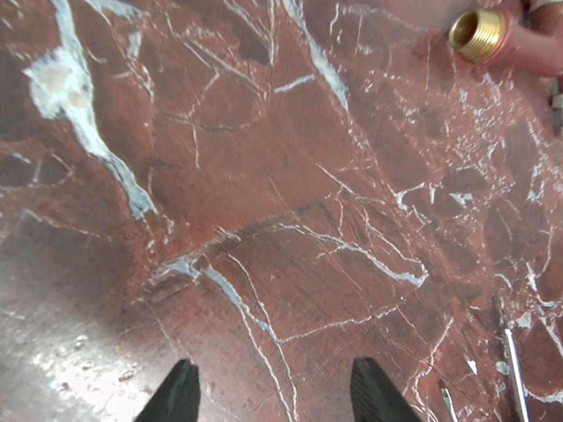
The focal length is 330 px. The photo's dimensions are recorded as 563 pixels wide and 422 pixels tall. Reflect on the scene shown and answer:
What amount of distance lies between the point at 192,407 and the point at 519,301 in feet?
0.706

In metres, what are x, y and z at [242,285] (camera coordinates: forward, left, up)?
(0.150, 0.018, -0.031)

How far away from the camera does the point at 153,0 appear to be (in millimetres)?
128

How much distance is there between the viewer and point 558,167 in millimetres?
223

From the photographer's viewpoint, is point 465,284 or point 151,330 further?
point 465,284

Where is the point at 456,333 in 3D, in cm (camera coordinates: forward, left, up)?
(19.9, -10.2, -6.7)

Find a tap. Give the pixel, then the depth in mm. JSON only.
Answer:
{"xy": [516, 43], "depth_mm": 170}

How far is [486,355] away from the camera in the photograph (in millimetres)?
209

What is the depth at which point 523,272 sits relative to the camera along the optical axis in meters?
0.216

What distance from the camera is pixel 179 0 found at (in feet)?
0.429

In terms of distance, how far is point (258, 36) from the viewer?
14.4cm

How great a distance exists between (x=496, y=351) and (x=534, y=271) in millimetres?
55

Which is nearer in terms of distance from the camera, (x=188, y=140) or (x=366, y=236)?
(x=188, y=140)

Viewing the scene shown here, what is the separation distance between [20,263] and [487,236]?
0.776 feet

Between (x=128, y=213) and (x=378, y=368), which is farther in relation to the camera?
(x=128, y=213)

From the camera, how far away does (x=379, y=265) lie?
0.577ft

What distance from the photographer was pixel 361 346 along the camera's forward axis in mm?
175

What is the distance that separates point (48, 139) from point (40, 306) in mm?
59
